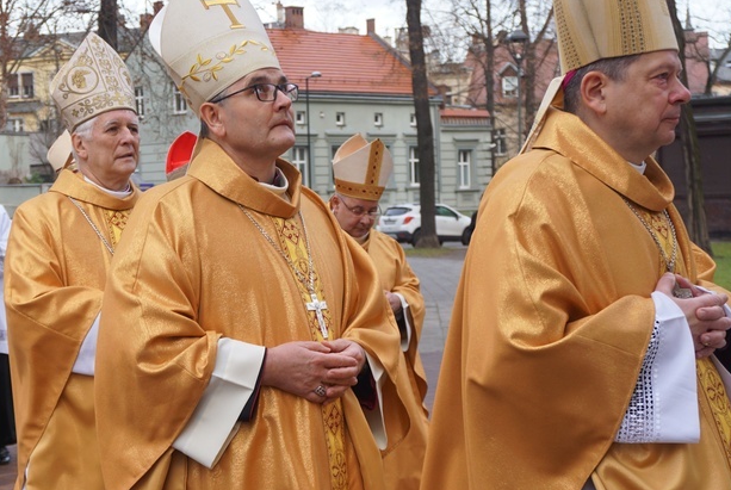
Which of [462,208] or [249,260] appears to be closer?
[249,260]

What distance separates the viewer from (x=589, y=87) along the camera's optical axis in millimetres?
3318

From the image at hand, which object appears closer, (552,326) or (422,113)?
(552,326)

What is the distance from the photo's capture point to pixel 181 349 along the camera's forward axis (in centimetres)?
342

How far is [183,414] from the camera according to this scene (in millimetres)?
3423

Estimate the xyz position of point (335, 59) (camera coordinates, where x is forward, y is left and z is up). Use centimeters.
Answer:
(5501, 133, 827)

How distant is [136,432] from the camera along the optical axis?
3.47 meters

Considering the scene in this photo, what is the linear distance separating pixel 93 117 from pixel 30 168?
2081 inches

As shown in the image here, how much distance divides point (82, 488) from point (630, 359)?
95.4 inches

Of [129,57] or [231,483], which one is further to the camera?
[129,57]

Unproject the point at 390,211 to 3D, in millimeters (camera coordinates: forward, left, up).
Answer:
(39408, -796, 1062)

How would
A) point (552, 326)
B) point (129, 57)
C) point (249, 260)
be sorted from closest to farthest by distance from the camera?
point (552, 326) → point (249, 260) → point (129, 57)

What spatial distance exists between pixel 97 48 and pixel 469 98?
49163mm

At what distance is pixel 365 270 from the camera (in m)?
4.06

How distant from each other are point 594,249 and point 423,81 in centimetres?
2672

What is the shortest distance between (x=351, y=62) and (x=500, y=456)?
174 feet

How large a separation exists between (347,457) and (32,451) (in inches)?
64.5

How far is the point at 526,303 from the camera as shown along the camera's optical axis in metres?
3.03

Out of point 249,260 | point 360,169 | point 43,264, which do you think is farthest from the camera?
point 360,169

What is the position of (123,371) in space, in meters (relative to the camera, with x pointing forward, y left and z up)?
(3.45, 0.67, -0.35)

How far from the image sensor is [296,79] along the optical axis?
52597mm

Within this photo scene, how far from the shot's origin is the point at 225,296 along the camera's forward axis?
11.7ft

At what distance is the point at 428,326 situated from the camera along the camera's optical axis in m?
15.2
